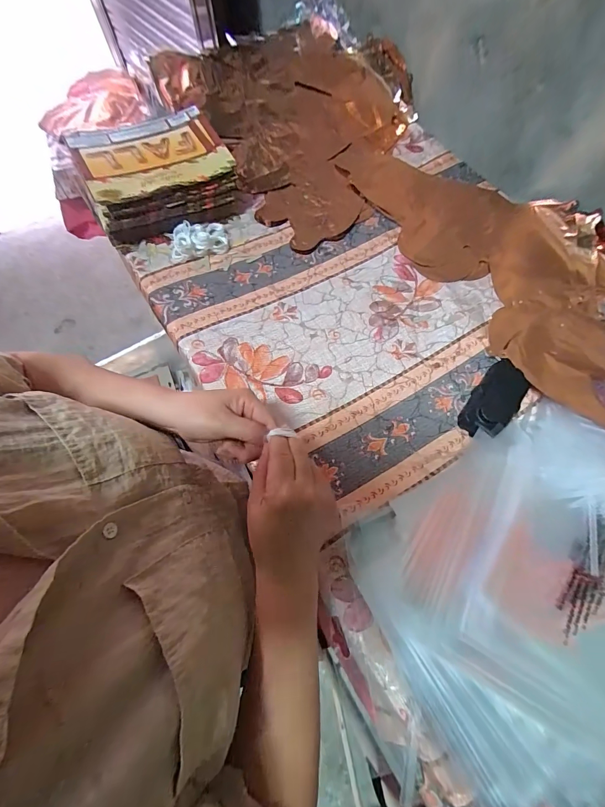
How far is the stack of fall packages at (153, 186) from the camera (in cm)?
52.2
